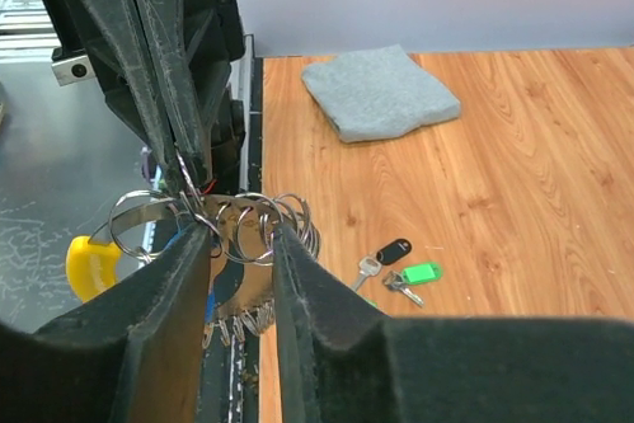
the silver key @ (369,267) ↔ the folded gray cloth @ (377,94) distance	11.4 inches.
